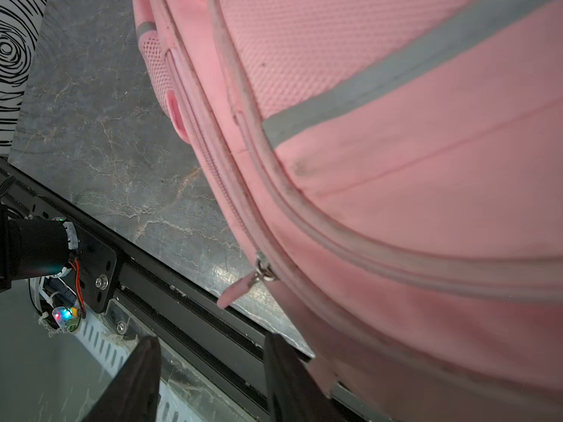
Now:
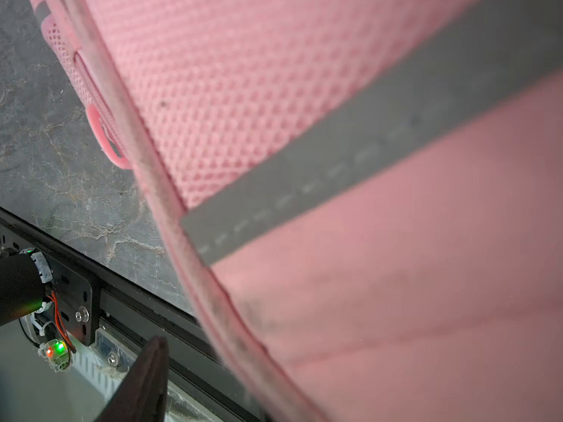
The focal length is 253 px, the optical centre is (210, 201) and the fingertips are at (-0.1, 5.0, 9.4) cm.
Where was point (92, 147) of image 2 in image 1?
[144, 140]
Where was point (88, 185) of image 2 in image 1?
[132, 171]
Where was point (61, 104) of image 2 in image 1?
[123, 102]
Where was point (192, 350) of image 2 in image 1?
[202, 322]
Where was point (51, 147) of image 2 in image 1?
[104, 135]
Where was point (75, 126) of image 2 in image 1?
[131, 121]
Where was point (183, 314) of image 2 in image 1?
[199, 289]
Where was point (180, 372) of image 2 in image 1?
[186, 343]
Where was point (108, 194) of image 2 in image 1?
[150, 180]
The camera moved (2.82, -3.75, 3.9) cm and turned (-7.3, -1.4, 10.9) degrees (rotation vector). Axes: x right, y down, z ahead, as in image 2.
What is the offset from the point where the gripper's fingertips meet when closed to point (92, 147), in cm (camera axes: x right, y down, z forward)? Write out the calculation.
In image 1: (144, 140)
Lens distortion: small
With the camera's turn undone = (144, 140) rotated by (7.3, 1.4, -10.9) degrees = (135, 119)
Shift in x = 135 - 92 = 43 px
Pixels from centre = 135 - 210 = -75 px
Depth = (focal length * move right - pixels from centre * move ahead) / shift = (253 * 2.82 - (-75) * 3.9) / 43 = (713.46 - (-292.5)) / 43 = 1005.96 / 43 = 23.4 cm
Right of the camera ≈ -10.8 cm
Down from the camera ≈ -4.7 cm
Offset = (right, down, depth) - fingertips = (-10.8, -4.7, 23.4) - (-0.1, 5.0, 9.4) = (-10.7, -9.7, 14.0) cm
Would closing now pinch that exact spot? no
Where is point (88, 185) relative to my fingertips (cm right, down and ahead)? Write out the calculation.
In image 1: (132, 171)
Lens distortion: small
With the camera's turn undone = (132, 171) rotated by (7.3, 1.4, -10.9) degrees = (130, 153)
Shift in x = 130 - 88 = 42 px
Pixels from centre = 130 - 210 = -80 px
Depth = (focal length * move right - pixels from centre * move ahead) / shift = (253 * 2.82 - (-80) * 3.9) / 42 = (713.46 - (-312)) / 42 = 1025.46 / 42 = 24.4 cm
Right of the camera = (x - centre x) * depth / focal length = (88 - 210) * 24.4 / 253 = -11.8 cm
Down from the camera = (y - centre y) * depth / focal length = (185 - 201) * 24.4 / 253 = -1.5 cm
Offset = (right, down, depth) - fingertips = (-11.8, -1.5, 24.4) - (-0.1, 5.0, 9.4) = (-11.7, -6.5, 15.0) cm
Would closing now pinch that exact spot? no
